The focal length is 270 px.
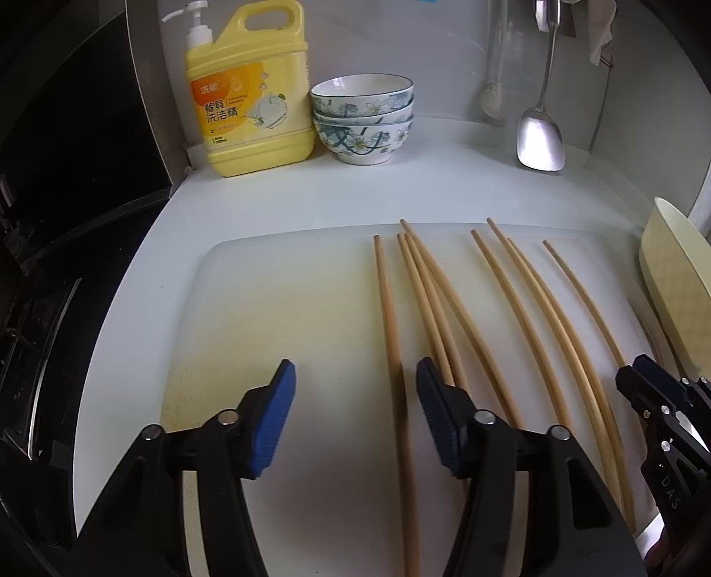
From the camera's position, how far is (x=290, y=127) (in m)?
0.260

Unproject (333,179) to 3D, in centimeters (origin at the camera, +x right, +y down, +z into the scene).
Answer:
(-2.3, -12.4, 27.0)

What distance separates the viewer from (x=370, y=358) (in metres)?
0.133

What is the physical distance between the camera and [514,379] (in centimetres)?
11.9

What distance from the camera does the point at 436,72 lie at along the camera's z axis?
0.890 ft

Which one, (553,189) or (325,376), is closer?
(325,376)

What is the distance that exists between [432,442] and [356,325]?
72 millimetres

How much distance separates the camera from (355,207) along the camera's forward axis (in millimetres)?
235

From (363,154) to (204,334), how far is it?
24.0 cm

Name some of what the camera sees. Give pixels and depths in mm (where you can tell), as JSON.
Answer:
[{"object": "white cutting board", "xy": [289, 310], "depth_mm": 153}, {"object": "black stove", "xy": [66, 221]}, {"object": "yellow detergent bottle", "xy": [249, 92], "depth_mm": 212}]

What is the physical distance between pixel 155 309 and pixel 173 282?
0.091ft

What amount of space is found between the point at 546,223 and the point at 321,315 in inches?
9.68

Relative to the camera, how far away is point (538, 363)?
122 mm

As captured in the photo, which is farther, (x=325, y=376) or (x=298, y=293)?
(x=298, y=293)

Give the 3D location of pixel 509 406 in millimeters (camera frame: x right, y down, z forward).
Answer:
(74, 53, 108)

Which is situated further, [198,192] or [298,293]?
[198,192]

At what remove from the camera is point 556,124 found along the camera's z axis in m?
0.255

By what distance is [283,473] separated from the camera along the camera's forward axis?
0.324ft
